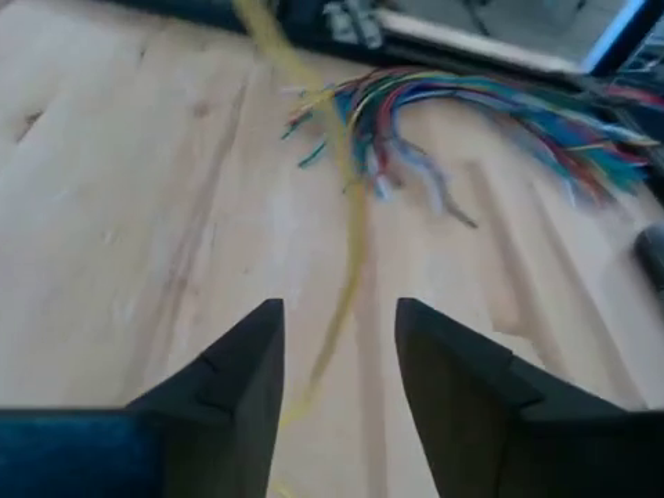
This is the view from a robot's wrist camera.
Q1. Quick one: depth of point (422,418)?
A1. approx. 9.1 centimetres

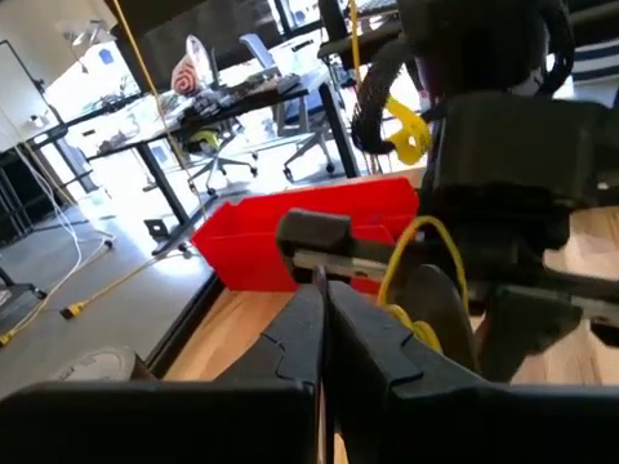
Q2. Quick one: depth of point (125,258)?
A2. approx. 306.9 centimetres

